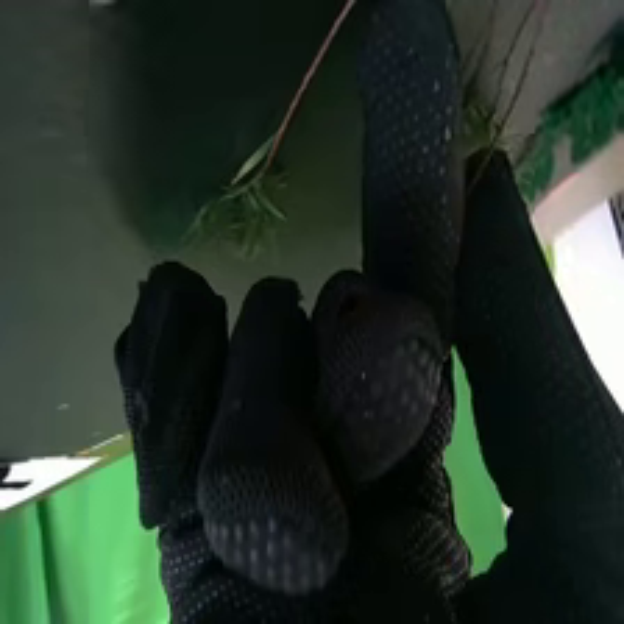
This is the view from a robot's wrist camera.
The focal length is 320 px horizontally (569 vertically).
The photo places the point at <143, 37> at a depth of 2.5 in.
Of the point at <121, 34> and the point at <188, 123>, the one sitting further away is the point at <188, 123>.
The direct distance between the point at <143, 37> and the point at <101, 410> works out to 7.6 in.
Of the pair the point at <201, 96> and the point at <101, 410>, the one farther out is the point at <101, 410>.
